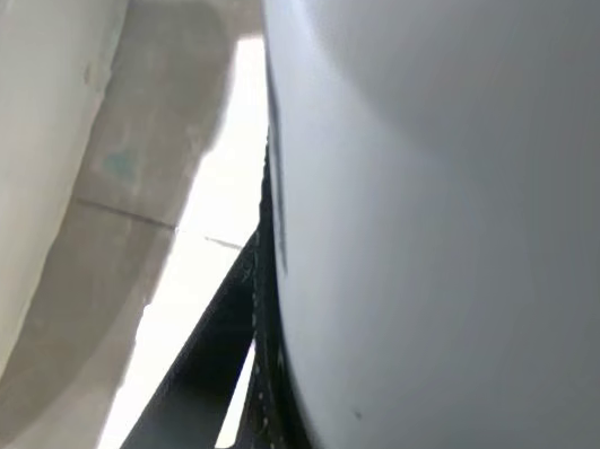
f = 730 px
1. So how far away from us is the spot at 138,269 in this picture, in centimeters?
Roughly 61.6 centimeters
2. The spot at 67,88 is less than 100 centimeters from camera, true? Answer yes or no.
Yes
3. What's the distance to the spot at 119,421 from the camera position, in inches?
Roughly 23.0 inches
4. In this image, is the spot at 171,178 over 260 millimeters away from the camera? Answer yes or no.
Yes
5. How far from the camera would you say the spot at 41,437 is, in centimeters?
Roughly 58.4 centimeters
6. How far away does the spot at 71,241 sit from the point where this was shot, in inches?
Roughly 24.3 inches
